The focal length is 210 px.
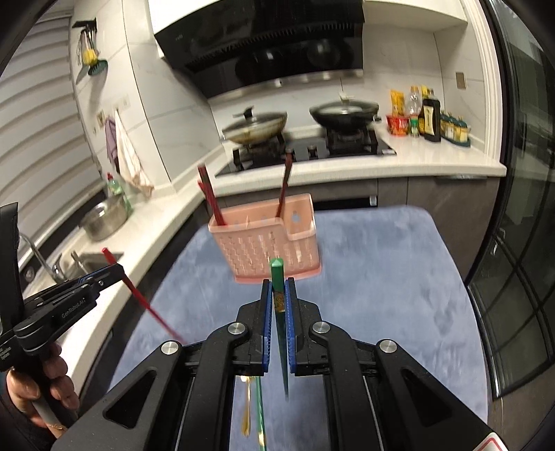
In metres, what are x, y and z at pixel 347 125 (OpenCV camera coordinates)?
(0.288, -0.419, 0.798)

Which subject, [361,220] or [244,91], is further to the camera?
[244,91]

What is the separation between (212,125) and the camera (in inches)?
46.87

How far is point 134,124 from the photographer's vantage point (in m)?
0.697

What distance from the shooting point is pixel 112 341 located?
1.184 ft

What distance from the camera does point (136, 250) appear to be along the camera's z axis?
21.81 inches

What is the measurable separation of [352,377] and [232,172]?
2.998ft

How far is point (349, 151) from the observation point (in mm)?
804

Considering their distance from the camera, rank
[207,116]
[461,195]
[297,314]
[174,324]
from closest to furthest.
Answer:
1. [297,314]
2. [174,324]
3. [461,195]
4. [207,116]

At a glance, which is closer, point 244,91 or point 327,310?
point 327,310

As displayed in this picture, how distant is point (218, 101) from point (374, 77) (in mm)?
907

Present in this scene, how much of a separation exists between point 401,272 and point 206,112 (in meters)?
1.277

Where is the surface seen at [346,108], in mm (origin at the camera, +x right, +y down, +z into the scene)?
(308, -529, 836)

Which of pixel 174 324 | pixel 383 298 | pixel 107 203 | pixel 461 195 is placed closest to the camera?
pixel 383 298

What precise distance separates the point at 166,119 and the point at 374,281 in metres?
1.002

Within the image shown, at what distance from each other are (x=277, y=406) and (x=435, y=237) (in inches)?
18.67

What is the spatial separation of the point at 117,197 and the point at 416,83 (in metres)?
1.705

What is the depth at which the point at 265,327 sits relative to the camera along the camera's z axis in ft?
0.261

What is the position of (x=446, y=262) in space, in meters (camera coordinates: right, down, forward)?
(0.355, 0.074, 0.345)

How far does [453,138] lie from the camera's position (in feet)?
2.492

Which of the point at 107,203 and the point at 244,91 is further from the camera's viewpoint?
the point at 244,91

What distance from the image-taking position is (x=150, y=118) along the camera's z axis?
2.297 feet

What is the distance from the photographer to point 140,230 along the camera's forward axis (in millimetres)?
664
